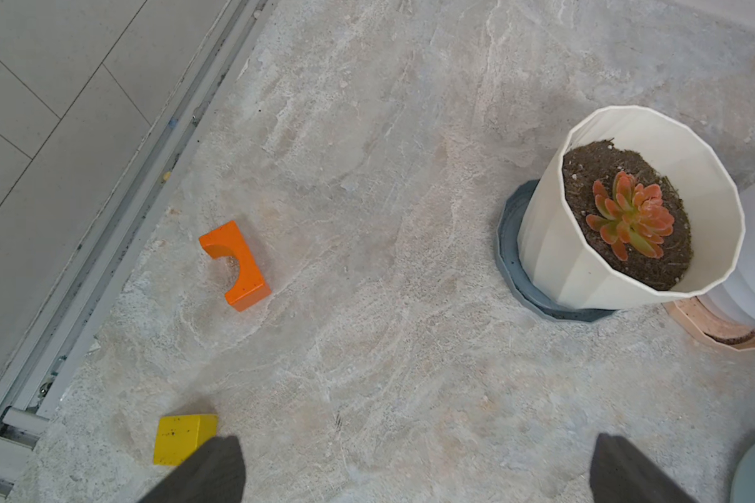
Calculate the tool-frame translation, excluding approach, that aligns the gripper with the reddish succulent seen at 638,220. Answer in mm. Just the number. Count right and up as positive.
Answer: 160, -56
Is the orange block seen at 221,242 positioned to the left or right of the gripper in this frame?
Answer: left
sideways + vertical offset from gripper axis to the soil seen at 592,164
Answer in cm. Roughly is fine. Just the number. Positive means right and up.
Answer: 14, -3
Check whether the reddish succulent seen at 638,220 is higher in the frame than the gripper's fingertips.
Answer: yes
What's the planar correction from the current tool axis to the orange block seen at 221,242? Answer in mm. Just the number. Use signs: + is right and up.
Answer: -157, -81
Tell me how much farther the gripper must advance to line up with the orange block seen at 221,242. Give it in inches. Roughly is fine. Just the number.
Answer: 9
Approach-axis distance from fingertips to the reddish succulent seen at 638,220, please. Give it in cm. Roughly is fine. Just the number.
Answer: 21
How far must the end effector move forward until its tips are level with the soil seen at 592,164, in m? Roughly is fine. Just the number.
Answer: 0.26
